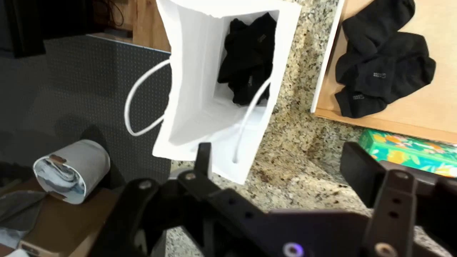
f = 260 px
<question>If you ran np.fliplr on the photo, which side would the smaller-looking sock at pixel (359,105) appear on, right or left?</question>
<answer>Left</answer>
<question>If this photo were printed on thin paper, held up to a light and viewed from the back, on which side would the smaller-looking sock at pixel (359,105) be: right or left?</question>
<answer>Left</answer>
